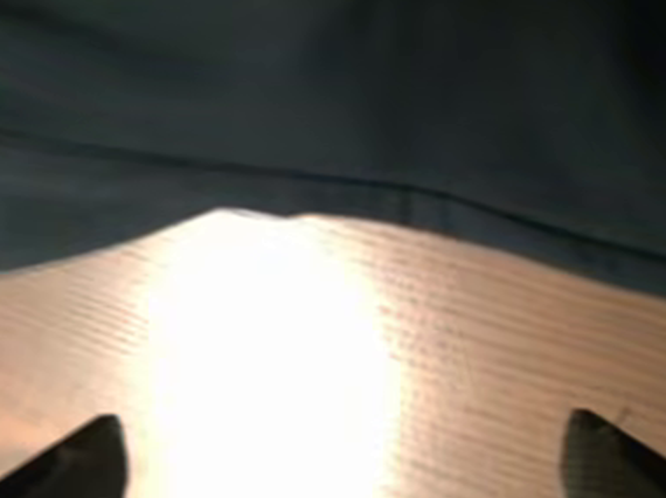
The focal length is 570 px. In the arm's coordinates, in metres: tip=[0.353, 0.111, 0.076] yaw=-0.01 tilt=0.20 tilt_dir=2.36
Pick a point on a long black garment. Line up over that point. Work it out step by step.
Long black garment: at (602, 105)
Going straight down, the gripper lands at: (381, 281)
Offset right in the image ≈ 0.059 m
Offset up in the image ≈ 0.055 m
Image right, in the arm's axes = (cos(yaw), sin(yaw)) = (cos(-0.01), sin(-0.01)) = (1.000, -0.010)
Image up, in the arm's axes = (-sin(yaw), cos(yaw)) = (0.010, 1.000)
Move = offset right * image right + offset up * image up = 0.059 * (1.000, -0.010) + 0.055 * (0.010, 1.000) = (0.060, 0.054) m
Goal = tip + move = (0.353, 0.111) + (0.060, 0.054) = (0.413, 0.165) m
Length of the move = sqrt(0.060^2 + 0.054^2) = 0.081 m
Lined up to begin with (within 0.02 m)? 0.081 >= 0.02, so no
